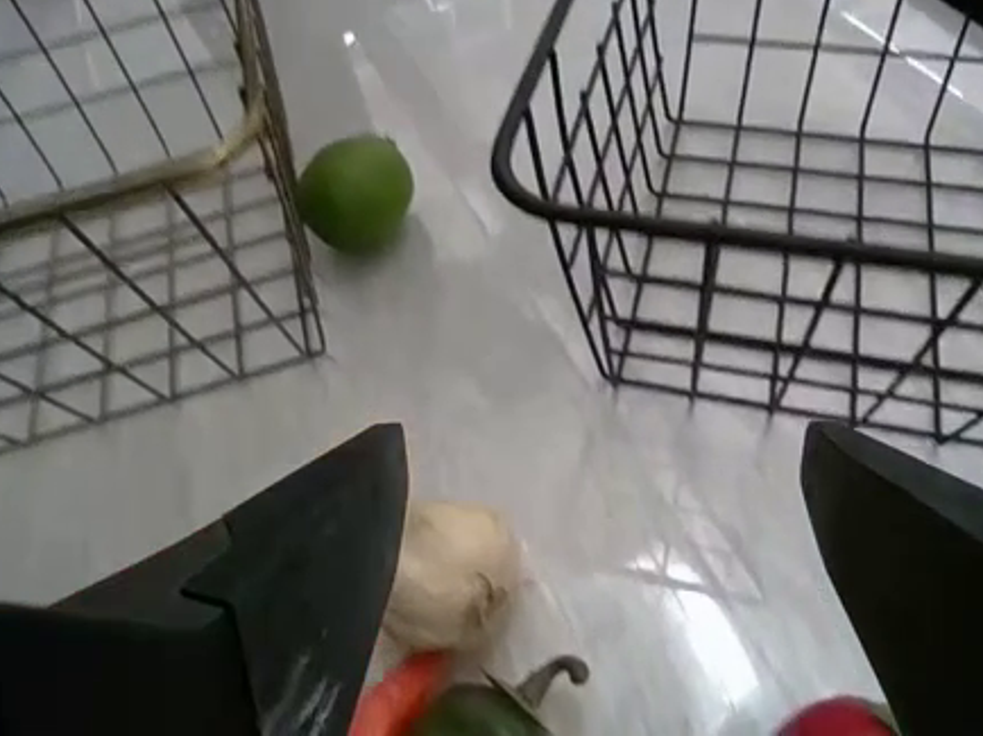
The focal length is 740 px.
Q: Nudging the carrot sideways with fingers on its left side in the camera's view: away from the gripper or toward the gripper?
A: toward the gripper
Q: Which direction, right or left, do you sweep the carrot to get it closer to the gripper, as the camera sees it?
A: right
